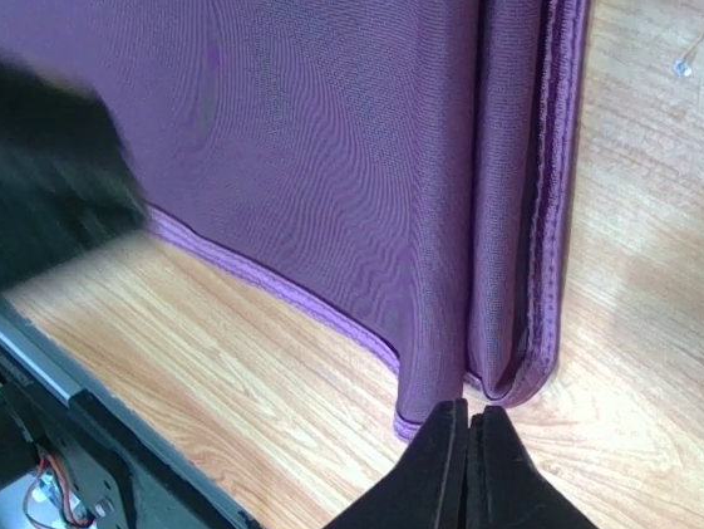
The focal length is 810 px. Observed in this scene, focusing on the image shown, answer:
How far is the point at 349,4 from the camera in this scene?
0.174 meters

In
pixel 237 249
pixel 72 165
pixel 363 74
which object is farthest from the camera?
pixel 237 249

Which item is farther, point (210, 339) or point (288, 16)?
point (210, 339)

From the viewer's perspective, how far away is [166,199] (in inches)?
10.24

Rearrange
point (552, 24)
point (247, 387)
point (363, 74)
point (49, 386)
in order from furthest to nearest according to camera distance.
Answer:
point (49, 386) → point (247, 387) → point (363, 74) → point (552, 24)

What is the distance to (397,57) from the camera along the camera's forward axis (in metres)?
0.170

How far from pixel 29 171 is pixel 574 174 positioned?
0.093 meters

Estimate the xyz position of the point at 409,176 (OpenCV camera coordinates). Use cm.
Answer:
(1.3, -1.9, 18.2)

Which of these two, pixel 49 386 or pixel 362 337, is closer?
pixel 362 337

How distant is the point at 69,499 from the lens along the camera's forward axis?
0.501 meters

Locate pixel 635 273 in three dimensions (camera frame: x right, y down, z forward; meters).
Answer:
(0.055, 0.002, 0.151)

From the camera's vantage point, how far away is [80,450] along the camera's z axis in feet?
1.452

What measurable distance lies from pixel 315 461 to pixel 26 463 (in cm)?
26.2

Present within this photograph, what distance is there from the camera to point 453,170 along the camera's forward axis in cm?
16.7

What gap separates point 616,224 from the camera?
150 mm

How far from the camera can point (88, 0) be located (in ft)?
0.814

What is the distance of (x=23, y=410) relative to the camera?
0.467 metres

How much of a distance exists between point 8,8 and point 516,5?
0.201 meters

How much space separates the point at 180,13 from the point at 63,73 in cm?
7.2

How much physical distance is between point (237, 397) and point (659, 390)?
18.1 centimetres

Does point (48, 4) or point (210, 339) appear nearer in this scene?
point (48, 4)

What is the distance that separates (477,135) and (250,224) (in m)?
0.092

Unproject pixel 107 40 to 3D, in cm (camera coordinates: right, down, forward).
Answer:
(-6.9, -6.3, 24.9)
